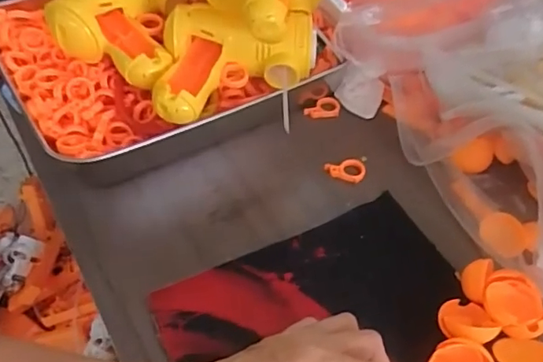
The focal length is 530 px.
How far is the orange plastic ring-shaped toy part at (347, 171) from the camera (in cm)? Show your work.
Edges: (324, 170), (366, 170)
Physical size ≈ 4.0 cm
Size in pixels = 366 − 324 = 42 px
Distance = focal length × physical size / size in pixels = 530 × 4.0 / 42 = 50.5 cm
